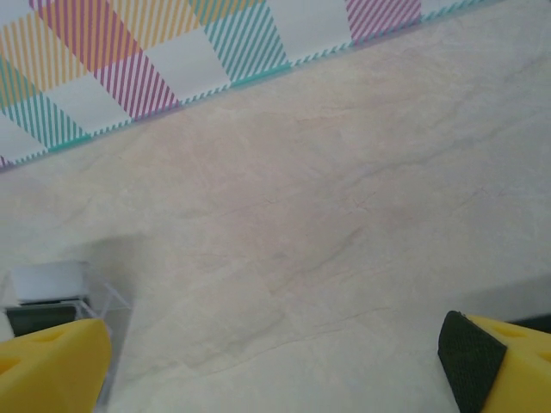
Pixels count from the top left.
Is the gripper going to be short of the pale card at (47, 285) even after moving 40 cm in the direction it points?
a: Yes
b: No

b

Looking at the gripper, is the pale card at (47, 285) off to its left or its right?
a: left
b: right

a

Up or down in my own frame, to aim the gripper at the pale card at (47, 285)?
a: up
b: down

b

